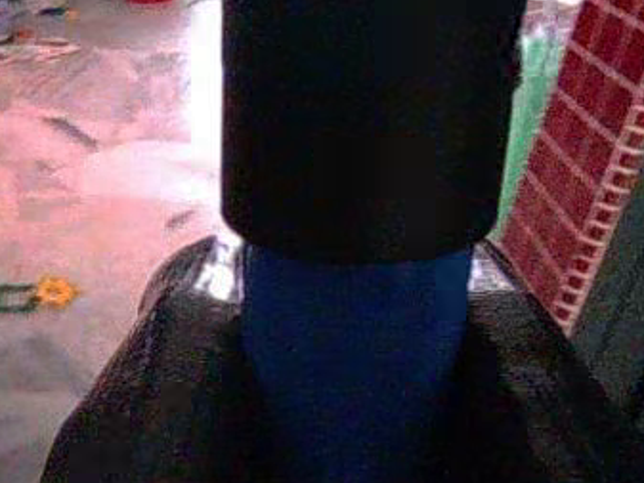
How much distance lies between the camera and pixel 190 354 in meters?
0.06

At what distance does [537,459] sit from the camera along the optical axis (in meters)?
0.06

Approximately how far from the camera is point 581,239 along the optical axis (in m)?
0.76

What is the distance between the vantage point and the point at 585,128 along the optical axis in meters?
0.76

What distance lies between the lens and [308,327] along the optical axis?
0.207 ft

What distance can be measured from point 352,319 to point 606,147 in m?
0.72

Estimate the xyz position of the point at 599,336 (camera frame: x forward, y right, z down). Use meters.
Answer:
(0.782, 0.265, 0.092)

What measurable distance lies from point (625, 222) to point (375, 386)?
2.309 ft

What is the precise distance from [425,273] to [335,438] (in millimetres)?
17

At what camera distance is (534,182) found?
0.85 m

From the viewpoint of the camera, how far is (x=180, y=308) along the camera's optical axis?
0.07 m

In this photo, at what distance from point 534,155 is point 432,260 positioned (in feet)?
2.70

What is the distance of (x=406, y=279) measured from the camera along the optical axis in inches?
2.45

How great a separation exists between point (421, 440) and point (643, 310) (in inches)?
29.46

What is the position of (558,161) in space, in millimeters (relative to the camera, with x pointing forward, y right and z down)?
(808, 237, -81)

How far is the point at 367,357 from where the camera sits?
6.4 cm

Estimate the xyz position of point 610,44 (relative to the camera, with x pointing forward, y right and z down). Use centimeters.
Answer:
(72.8, 26.0, -17.9)
